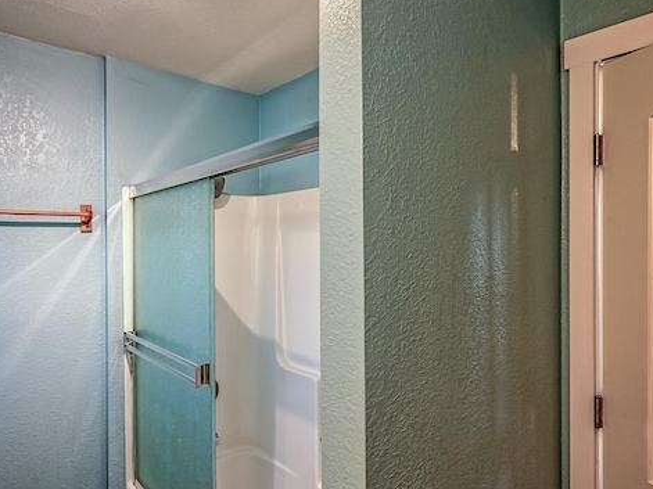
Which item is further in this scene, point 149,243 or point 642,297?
point 149,243

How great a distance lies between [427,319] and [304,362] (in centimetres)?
142

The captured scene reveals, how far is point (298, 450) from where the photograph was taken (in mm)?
2212

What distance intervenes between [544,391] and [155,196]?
1.57 metres

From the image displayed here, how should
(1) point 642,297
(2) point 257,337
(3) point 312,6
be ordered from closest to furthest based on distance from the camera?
1. (1) point 642,297
2. (3) point 312,6
3. (2) point 257,337

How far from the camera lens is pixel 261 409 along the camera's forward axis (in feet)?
8.10

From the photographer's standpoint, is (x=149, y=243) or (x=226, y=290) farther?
(x=226, y=290)

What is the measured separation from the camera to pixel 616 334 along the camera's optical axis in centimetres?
124

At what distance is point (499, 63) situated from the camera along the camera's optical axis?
1.19 metres

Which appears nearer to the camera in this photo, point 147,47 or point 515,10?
point 515,10

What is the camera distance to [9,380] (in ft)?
6.04

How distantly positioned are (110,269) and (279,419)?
1130 millimetres

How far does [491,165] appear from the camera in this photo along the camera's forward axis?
1.16 m

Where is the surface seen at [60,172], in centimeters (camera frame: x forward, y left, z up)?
(199, 120, 33)

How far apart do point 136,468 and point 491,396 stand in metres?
1.74

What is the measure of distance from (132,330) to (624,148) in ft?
6.55

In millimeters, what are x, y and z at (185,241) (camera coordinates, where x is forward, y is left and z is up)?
(1687, 531, 10)

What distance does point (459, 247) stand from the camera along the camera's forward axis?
107 centimetres

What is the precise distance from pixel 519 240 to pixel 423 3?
2.03 feet

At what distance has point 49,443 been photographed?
1.93 metres

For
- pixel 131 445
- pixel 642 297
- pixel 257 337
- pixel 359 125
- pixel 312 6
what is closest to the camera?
pixel 359 125

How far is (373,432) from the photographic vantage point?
88 cm

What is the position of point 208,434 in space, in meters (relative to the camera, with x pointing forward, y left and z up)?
(1.56, 0.41, -0.66)
